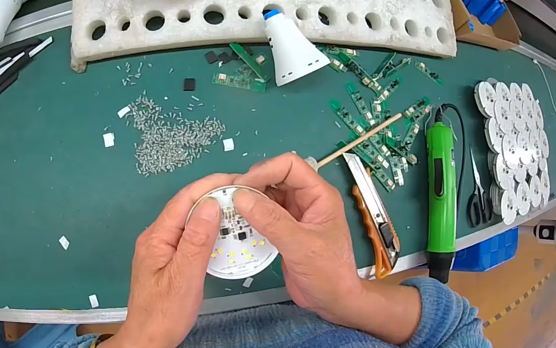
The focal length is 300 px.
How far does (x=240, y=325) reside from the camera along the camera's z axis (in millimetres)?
266

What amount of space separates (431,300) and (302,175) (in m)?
0.18

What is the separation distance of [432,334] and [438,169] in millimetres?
224

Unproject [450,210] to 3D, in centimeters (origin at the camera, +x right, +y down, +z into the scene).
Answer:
(24.8, 4.7, 37.6)

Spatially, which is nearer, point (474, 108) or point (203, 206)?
point (203, 206)

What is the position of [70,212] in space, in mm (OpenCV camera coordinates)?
(-239, 43, 288)

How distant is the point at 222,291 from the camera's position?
1.055 feet

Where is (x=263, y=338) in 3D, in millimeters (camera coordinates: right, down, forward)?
(-9, 143, 236)

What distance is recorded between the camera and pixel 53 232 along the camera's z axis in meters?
0.28

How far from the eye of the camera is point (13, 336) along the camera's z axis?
0.83 meters

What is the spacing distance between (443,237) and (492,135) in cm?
21.3

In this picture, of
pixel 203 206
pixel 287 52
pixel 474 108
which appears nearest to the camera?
pixel 203 206

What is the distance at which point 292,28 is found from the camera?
312 millimetres

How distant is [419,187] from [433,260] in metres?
0.11

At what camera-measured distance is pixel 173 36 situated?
30.6 centimetres

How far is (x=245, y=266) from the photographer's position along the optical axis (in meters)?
0.21

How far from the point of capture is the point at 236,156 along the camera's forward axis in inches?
13.51

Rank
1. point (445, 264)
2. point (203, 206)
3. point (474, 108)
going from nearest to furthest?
point (203, 206)
point (445, 264)
point (474, 108)

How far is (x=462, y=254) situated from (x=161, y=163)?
1.00 meters

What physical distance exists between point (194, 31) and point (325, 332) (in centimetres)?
33.5

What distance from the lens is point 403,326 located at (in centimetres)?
23.5

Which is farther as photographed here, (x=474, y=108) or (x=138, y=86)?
(x=474, y=108)
